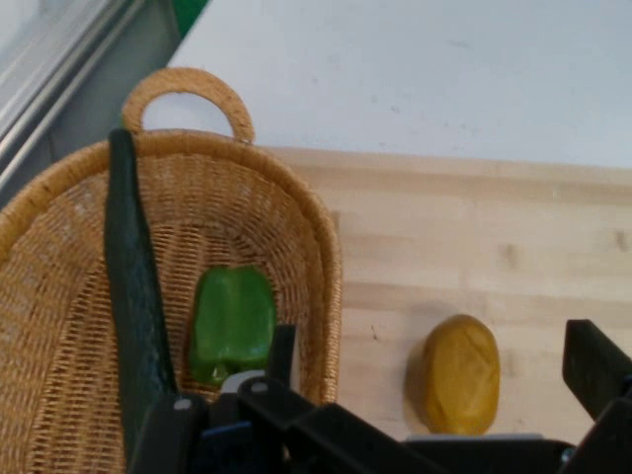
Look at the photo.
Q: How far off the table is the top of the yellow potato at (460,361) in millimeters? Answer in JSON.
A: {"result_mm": 52}
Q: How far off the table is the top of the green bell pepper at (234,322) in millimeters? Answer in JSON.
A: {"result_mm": 71}
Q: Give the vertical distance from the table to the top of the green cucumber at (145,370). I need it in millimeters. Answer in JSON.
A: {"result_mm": 93}
